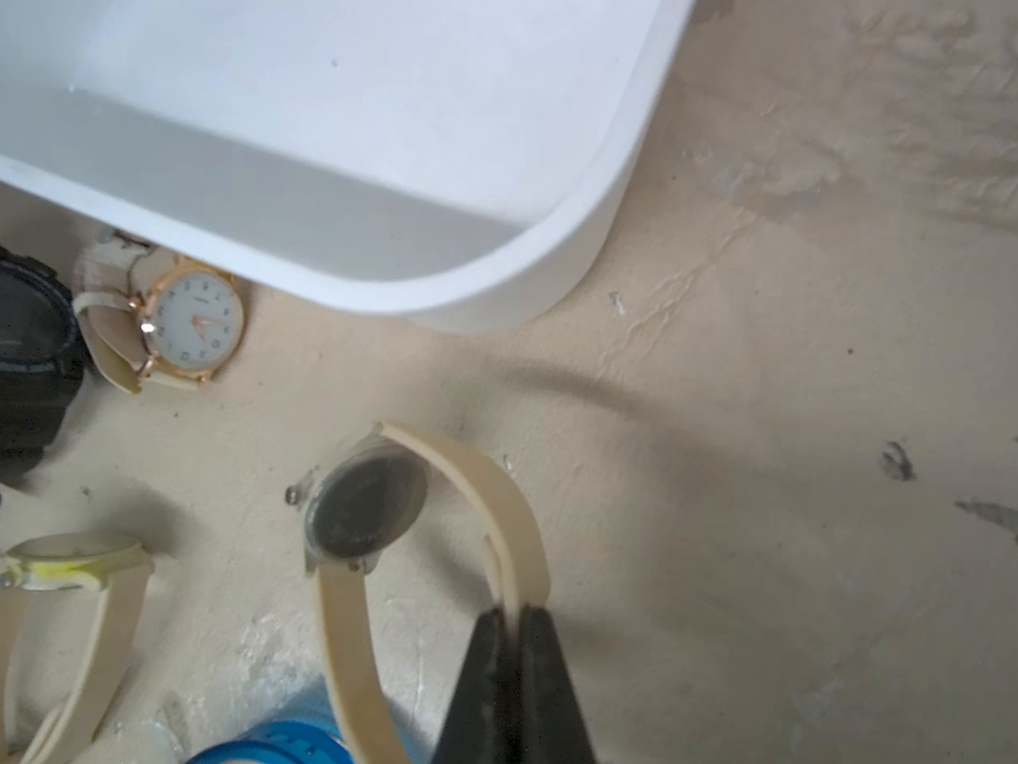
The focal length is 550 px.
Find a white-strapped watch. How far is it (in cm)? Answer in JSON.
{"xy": [162, 318], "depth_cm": 16.8}
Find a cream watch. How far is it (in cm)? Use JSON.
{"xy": [102, 564], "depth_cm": 15.6}
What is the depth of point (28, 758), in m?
0.150
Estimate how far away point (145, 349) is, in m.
0.179
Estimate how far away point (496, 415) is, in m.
0.163
